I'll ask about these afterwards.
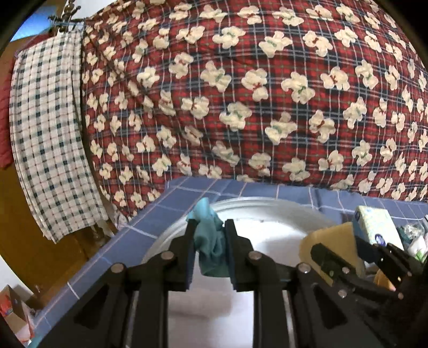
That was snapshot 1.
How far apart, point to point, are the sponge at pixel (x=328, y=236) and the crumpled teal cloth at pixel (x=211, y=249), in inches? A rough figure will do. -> 5 in.
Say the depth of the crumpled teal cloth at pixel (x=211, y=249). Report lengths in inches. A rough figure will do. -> 4 in.
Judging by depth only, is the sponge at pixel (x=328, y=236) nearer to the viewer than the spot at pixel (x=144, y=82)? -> Yes.
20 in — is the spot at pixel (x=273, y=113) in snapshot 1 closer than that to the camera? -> Yes.
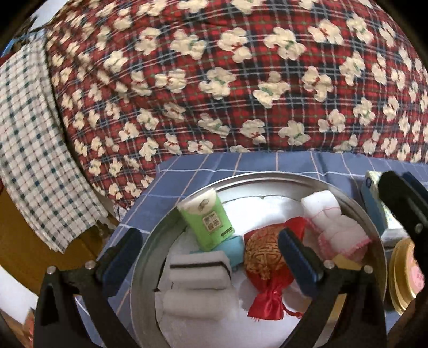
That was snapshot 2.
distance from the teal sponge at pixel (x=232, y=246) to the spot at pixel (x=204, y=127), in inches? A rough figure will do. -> 12 in.
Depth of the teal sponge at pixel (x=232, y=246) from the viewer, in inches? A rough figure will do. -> 7 in.
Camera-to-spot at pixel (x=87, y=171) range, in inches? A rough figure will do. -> 22 in.
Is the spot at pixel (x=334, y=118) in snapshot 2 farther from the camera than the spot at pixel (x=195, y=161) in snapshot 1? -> No.
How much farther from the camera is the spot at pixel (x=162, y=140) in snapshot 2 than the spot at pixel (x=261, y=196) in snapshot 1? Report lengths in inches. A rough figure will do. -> 3 in.
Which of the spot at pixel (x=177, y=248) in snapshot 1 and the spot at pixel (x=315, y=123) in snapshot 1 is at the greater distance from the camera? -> The spot at pixel (x=315, y=123) in snapshot 1.
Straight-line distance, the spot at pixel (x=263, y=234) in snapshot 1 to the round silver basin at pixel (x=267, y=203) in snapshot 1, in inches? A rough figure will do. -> 2 in.
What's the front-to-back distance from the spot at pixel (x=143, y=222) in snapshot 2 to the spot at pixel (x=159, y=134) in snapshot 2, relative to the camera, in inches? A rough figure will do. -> 7 in.
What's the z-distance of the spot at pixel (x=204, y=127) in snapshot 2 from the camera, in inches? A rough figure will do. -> 15 in.
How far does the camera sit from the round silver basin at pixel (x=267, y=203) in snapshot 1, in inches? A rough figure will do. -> 10 in.
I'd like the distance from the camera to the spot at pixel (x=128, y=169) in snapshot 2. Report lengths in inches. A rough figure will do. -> 22 in.
